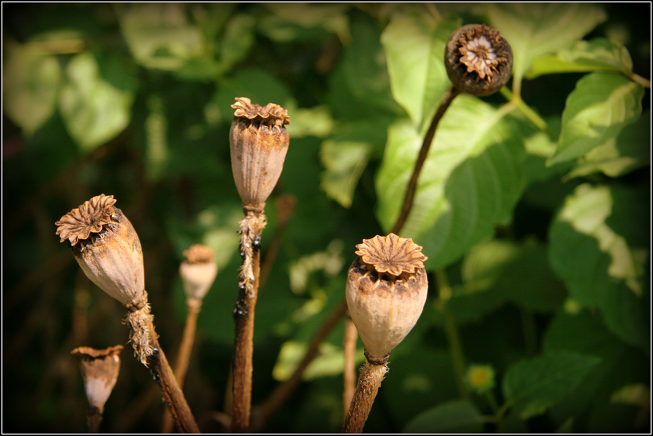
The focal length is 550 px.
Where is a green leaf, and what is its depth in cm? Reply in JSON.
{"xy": [435, 162], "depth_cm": 23.4}
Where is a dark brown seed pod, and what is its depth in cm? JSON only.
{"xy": [258, 149], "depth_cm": 14.5}
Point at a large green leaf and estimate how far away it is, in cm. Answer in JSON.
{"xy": [599, 263], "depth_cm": 24.3}
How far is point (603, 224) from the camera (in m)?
0.25
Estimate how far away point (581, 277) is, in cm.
24.1
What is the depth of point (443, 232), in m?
0.23
